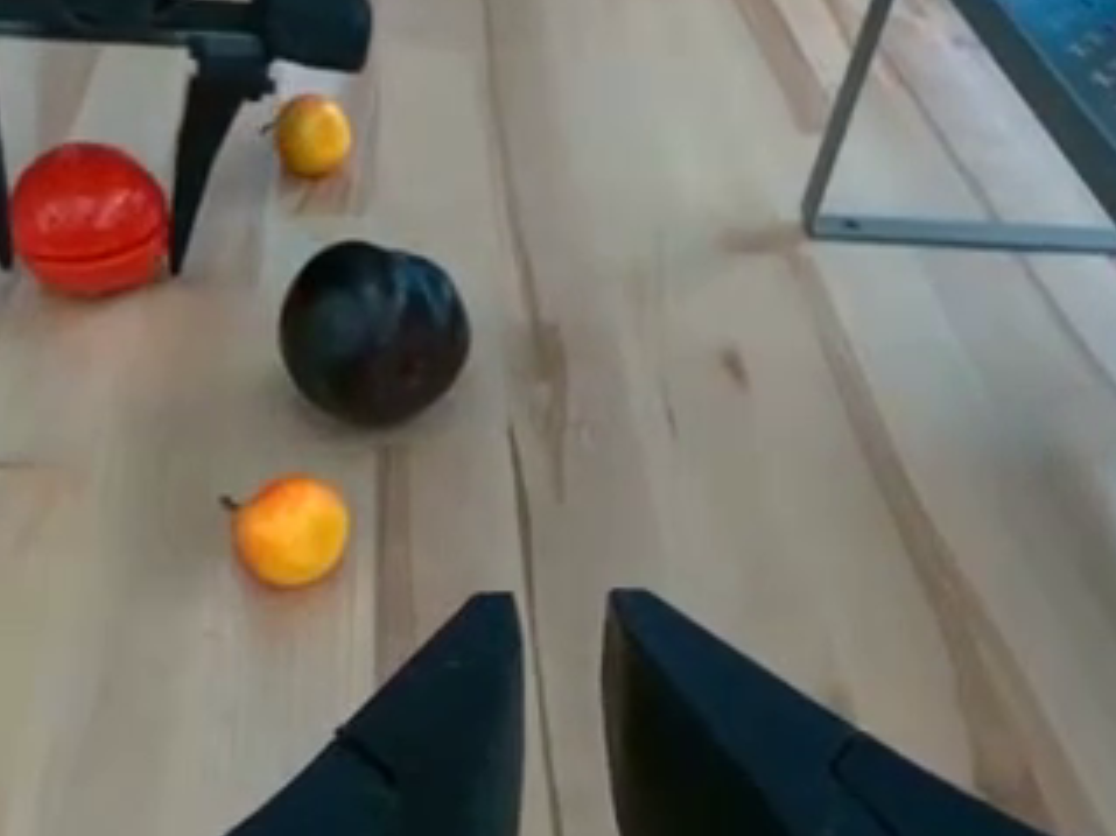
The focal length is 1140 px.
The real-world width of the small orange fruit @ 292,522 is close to 3.1 cm.
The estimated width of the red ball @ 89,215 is 5.1 cm.
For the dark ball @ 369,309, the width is 5.7 cm.
